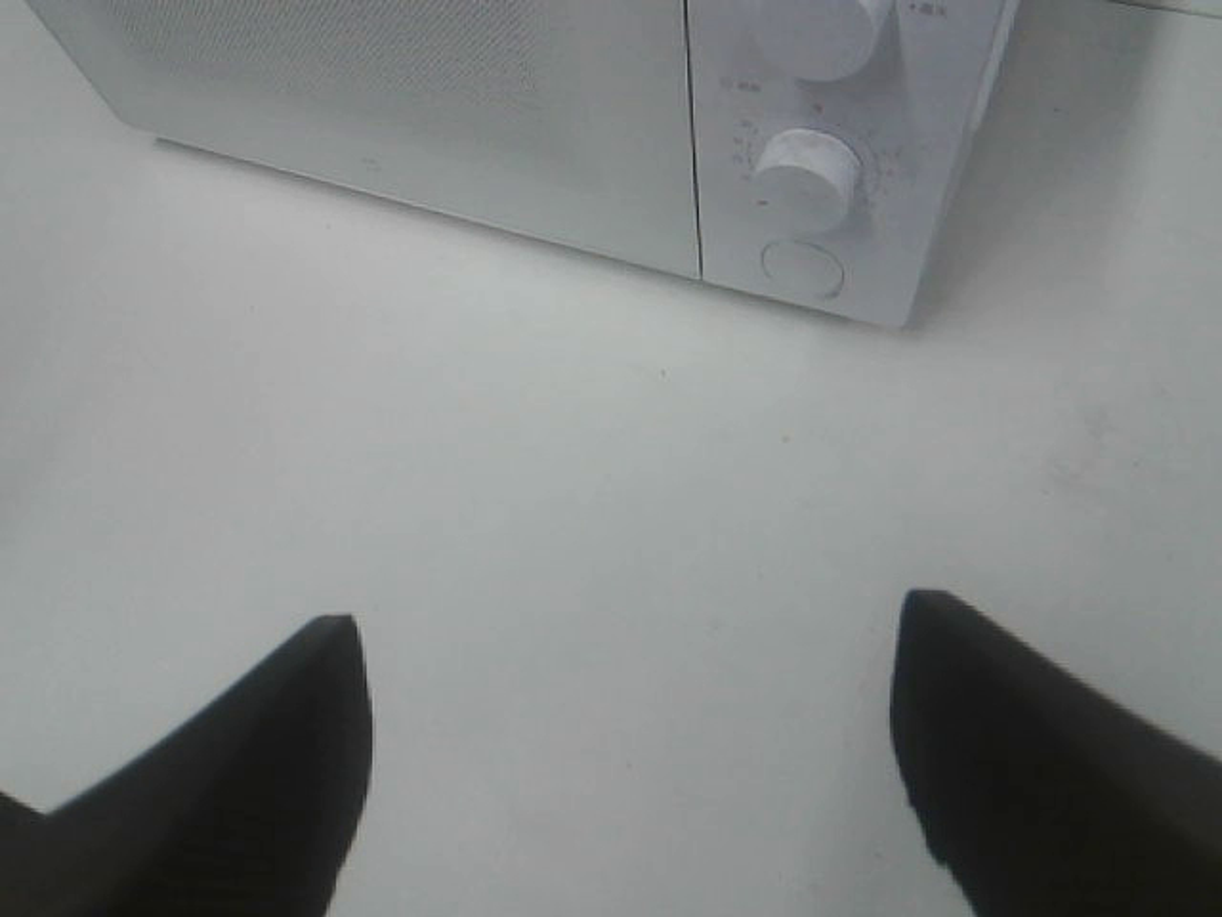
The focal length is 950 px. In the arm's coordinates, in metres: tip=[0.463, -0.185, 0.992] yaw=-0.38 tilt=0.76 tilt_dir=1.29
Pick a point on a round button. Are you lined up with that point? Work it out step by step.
Round button: pixel (802, 268)
Where the gripper would land if it went straight down: (659, 771)
Gap right in the picture: about 0.065 m
Gap up in the picture: about 0.197 m
Picture right, in the arm's axes = (cos(yaw), sin(yaw)) = (cos(-0.38), sin(-0.38)) = (0.929, -0.371)
Picture up, in the arm's axes = (-sin(yaw), cos(yaw)) = (0.371, 0.929)
Move = gap right * picture right + gap up * picture up = 0.065 * (0.929, -0.371) + 0.197 * (0.371, 0.929) = (0.133, 0.159) m
Target = tip + move = (0.463, -0.185) + (0.133, 0.159) = (0.596, -0.026) m
Length of the move = sqrt(0.133^2 + 0.159^2) = 0.207 m
Lined up (within 0.02 m)? 0.207 >= 0.02, so no
